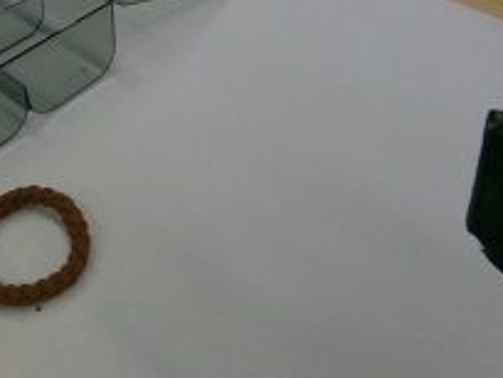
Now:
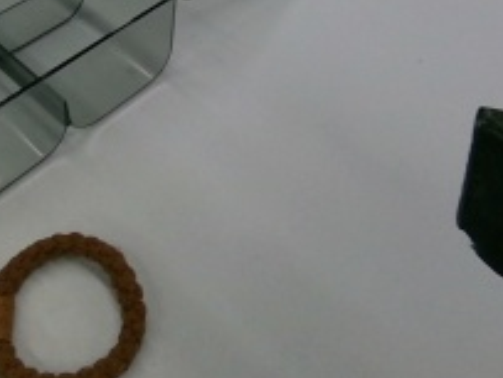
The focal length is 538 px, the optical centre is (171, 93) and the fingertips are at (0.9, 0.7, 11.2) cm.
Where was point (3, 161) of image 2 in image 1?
out of view
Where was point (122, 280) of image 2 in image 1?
[70, 216]
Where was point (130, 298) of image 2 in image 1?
[77, 229]
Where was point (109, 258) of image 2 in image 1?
[60, 202]
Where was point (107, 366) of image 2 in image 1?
[58, 277]
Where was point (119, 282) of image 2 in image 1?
[68, 218]
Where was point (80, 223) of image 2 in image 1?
[38, 180]
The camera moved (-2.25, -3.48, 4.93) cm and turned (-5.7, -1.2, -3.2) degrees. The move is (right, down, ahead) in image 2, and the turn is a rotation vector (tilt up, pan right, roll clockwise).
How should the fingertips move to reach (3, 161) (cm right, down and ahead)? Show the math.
Same point in image 1: out of view, so can't triangulate
Depth by eye: about 20.7 cm
Right of the camera = (x - centre x) * depth / focal length = (3 - 171) * 20.7 / 538 = -6.5 cm
Down from the camera = (y - centre y) * depth / focal length = (161 - 93) * 20.7 / 538 = 2.6 cm
From the fingertips = (right, down, depth) - fingertips = (-6.5, 2.6, 20.7) - (0.9, 0.7, 11.2) = (-7.4, 1.9, 9.5) cm
Between the fingers? no
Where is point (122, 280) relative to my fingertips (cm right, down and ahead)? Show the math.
Same point in image 1: (70, 216)
Lens distortion: small
With the camera's turn undone = (70, 216) rotated by (5.7, 1.2, 3.2) degrees = (78, 155)
Shift in y = 155 - 280 = -125 px
Pixels from centre = 155 - 93 = 62 px
Depth = (focal length * move down - pixels from centre * move ahead) / shift = (538 * (-3.48) - 62 * 4.93) / (-125) = (-1872.24 - 305.66) / (-125) = -2177.9 / (-125) = 17.4 cm
Right of the camera = (x - centre x) * depth / focal length = (122 - 171) * 17.4 / 538 = -1.6 cm
Down from the camera = (y - centre y) * depth / focal length = (280 - 93) * 17.4 / 538 = 6.0 cm
From the fingertips = (right, down, depth) - fingertips = (-1.6, 6.0, 17.4) - (0.9, 0.7, 11.2) = (-2.5, 5.3, 6.2) cm
Between the fingers? no
